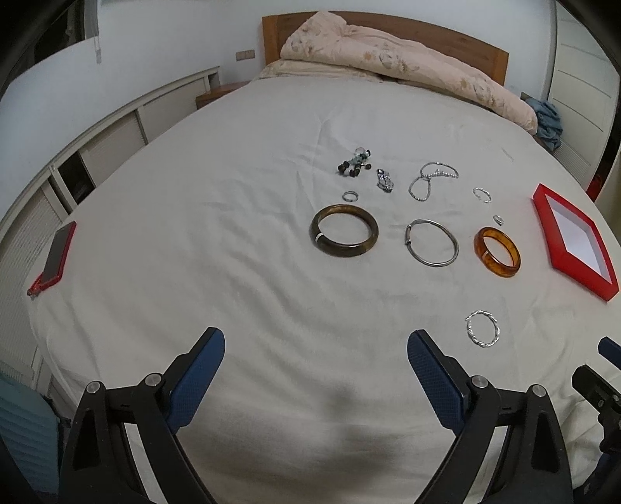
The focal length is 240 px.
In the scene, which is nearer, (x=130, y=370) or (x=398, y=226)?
(x=130, y=370)

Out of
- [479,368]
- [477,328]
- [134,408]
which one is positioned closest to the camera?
[134,408]

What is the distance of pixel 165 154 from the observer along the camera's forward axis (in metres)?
0.456

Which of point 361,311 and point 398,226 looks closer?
point 361,311

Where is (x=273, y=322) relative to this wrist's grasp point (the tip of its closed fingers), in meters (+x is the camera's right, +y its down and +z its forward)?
(-0.035, 0.016, 0.069)

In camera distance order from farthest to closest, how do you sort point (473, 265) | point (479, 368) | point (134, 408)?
point (473, 265)
point (479, 368)
point (134, 408)

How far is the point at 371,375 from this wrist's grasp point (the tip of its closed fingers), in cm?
8.0

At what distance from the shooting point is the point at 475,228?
27.0 centimetres

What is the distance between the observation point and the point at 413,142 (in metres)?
0.434

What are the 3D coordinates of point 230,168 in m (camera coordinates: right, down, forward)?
(-0.144, -0.163, 0.368)

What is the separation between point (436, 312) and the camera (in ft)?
0.658

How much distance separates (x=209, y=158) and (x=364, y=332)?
418mm

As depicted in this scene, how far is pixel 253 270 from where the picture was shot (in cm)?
23.4

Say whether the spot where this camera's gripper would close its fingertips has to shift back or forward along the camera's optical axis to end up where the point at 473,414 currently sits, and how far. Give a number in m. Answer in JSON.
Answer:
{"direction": "back", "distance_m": 0.081}

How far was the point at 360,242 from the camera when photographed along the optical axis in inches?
10.02

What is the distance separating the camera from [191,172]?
1.222 feet

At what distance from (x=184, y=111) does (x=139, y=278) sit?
66.51 inches

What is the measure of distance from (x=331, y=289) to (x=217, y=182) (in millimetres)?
259

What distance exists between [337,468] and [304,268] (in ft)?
0.599

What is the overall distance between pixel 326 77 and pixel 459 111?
74.2cm

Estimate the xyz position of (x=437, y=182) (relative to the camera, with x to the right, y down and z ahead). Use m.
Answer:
(0.198, -0.133, 0.336)

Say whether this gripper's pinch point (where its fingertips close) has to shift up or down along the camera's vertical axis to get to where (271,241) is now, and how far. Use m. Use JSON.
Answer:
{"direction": "up", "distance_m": 0.059}

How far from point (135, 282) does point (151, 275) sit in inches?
1.04

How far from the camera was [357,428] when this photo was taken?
143 mm

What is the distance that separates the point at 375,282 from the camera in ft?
0.731

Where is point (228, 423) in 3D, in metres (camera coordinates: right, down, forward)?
(-0.066, 0.122, 0.144)

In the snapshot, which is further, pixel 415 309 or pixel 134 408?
pixel 415 309
